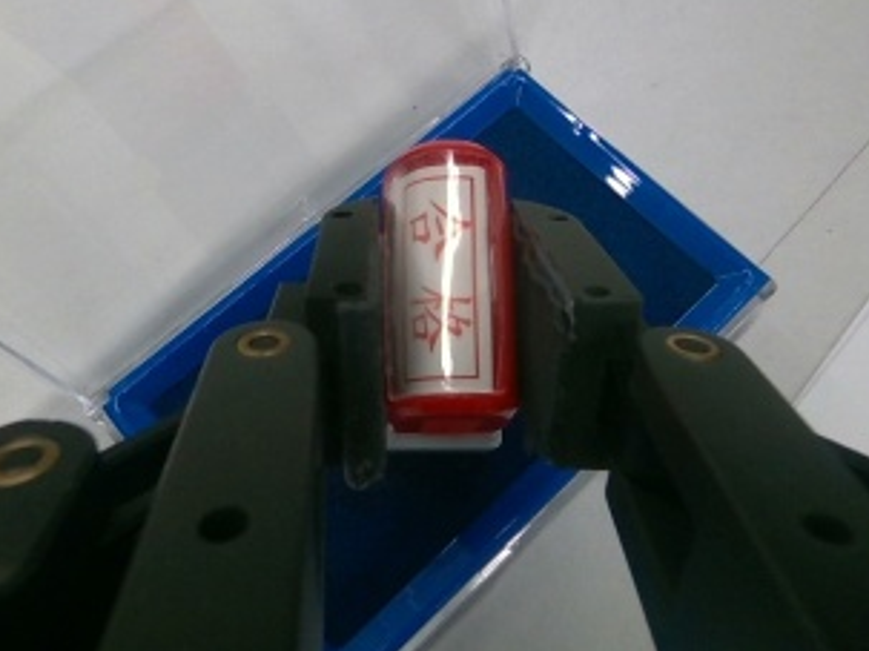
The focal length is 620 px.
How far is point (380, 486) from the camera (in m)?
0.132
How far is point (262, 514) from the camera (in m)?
0.055
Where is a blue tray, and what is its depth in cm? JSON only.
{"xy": [420, 531], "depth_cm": 12.9}
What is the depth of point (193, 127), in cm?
17.8
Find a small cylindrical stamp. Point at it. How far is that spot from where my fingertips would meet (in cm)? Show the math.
Where the fingertips would meet: pixel (429, 285), depth ≈ 10.8 cm
Small cylindrical stamp: pixel (448, 325), depth ≈ 9.8 cm
Ahead = object depth − fingertip depth = 9.8 − 10.8 = -1.0 cm
Right of the fingertips ≈ 0.3 cm
Down from the fingertips ≈ 0.7 cm
Straight-line distance = √(ahead² + right² + down²) = √((-1.0)² + 0.3² + 0.7²) = 1.3 cm
